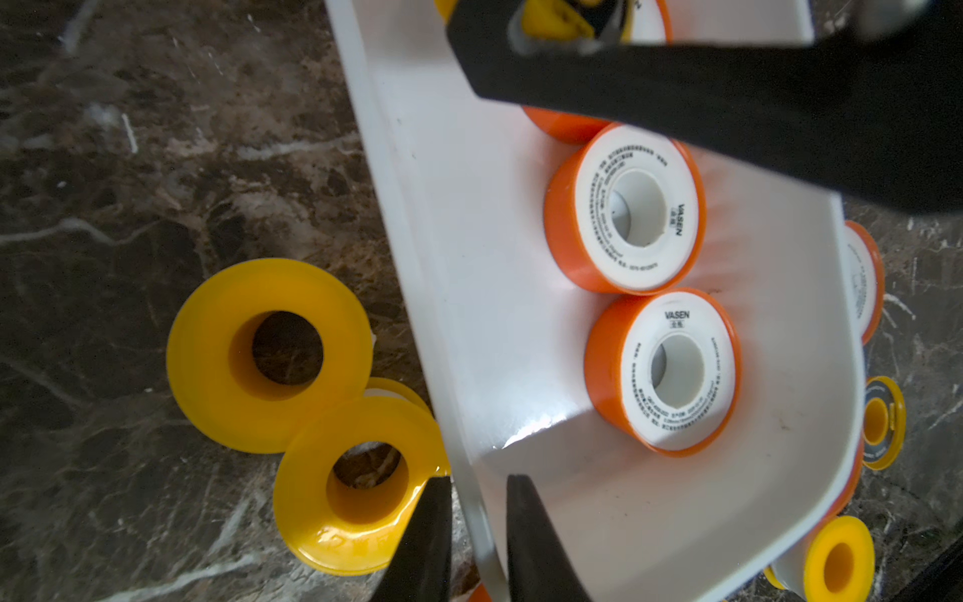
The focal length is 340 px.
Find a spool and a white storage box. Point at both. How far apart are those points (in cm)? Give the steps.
Spool: at (687, 390), depth ≈ 16.1 cm
White storage box: at (670, 530), depth ≈ 13.0 cm
Gap in the image plane ≈ 5.0 cm
Depth gap = 16.1 − 13.0 = 3.1 cm
Distance = √(gap in the image plane² + depth gap²) = √(5.0² + 3.1²) = 5.9 cm
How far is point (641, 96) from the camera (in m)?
0.057
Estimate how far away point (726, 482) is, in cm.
14.1
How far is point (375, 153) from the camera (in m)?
0.077
